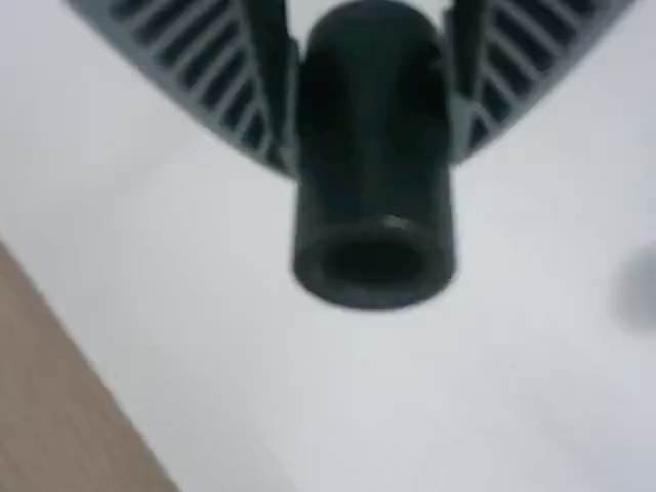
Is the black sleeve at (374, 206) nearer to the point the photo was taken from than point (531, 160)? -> Yes
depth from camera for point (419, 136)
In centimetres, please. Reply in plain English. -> The camera is separated from point (419, 136) by 7.0 centimetres.
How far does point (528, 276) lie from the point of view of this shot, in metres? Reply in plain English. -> The estimated depth of point (528, 276) from the camera is 0.268 metres.
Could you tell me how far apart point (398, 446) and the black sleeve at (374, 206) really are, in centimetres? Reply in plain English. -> Between point (398, 446) and the black sleeve at (374, 206), the distance is 25.0 centimetres.
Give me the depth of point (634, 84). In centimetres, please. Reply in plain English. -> The depth of point (634, 84) is 25.3 centimetres.
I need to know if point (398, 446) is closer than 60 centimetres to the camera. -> Yes
